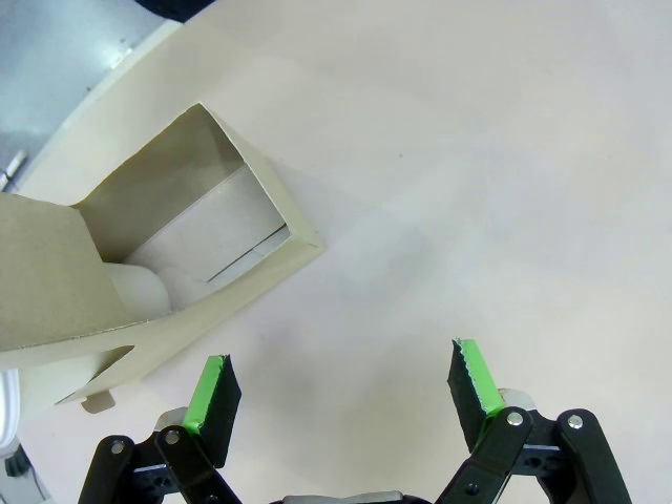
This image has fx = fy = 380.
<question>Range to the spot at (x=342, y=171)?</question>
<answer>Around 0.250 m.</answer>
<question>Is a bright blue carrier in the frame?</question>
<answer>Nope.</answer>
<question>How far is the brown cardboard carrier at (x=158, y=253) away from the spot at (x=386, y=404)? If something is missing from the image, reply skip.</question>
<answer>Around 0.195 m.</answer>
